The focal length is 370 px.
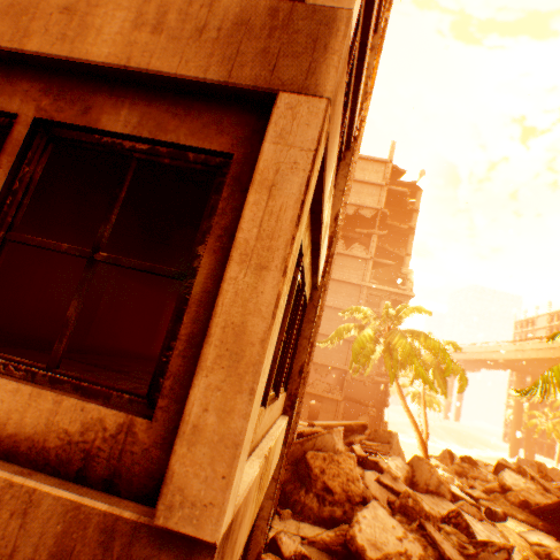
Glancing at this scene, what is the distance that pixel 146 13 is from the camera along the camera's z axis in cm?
240

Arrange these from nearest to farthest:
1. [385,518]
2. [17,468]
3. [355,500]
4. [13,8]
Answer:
[17,468] → [13,8] → [385,518] → [355,500]

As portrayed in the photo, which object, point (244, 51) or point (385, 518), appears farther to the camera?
point (385, 518)

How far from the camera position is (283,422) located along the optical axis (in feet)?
18.0

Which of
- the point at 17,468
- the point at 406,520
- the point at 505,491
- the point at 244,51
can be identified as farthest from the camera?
the point at 505,491

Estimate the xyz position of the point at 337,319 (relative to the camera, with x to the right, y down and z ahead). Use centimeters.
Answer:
(628, 426, 4003)

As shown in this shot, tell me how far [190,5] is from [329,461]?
1241 centimetres

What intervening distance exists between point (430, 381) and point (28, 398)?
21.8m

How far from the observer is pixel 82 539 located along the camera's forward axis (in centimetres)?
167

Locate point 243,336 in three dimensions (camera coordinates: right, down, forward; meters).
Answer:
(-0.18, 0.28, 1.84)

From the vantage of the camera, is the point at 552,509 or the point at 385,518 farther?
the point at 552,509

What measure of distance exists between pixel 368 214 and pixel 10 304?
38.1m

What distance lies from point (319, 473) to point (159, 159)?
1165 cm

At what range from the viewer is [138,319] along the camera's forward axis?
53.4 feet

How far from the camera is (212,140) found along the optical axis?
7.48ft

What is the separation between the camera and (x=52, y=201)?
6.68 meters

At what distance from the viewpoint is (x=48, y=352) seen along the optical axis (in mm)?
7397

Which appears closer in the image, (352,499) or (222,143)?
(222,143)

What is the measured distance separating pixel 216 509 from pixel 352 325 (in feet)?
81.8

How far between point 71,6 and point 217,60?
113 cm

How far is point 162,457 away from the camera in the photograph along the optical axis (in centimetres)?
185

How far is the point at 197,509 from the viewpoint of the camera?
167 centimetres

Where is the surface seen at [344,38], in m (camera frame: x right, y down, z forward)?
(0.39, -1.47, 2.22)
